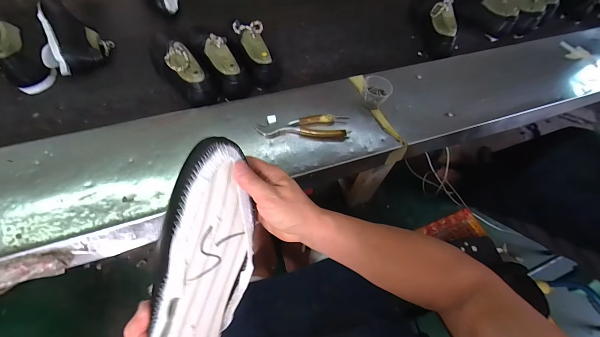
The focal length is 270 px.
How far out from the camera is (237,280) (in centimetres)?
33.7

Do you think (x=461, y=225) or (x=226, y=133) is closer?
(x=226, y=133)

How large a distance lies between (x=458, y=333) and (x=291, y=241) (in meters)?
0.218

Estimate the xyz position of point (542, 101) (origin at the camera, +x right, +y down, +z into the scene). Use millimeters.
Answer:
(623, -173, 686)

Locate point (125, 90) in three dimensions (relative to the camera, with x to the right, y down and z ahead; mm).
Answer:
(-421, -189, 646)

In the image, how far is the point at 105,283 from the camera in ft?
3.433

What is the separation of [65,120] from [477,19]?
118.5 centimetres

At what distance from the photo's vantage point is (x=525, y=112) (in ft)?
2.204

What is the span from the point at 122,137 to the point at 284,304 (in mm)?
473

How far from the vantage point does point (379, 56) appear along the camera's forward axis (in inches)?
30.36

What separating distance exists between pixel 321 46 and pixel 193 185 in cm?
64.1

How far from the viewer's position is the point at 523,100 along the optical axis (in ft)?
2.197

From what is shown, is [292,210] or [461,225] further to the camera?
[461,225]

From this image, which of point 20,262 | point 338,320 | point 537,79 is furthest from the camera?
point 537,79

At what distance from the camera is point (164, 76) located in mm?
651

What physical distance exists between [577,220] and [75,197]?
1283mm

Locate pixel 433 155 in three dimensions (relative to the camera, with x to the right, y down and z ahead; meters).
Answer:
(0.693, -0.066, 1.389)

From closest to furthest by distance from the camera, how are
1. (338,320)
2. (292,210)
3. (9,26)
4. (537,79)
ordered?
(292,210), (338,320), (9,26), (537,79)

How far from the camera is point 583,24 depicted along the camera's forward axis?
3.343 ft

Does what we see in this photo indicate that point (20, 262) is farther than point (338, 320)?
No

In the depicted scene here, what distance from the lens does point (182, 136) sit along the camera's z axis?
537 mm

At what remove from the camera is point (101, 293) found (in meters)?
1.029

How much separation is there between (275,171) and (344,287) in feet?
1.328
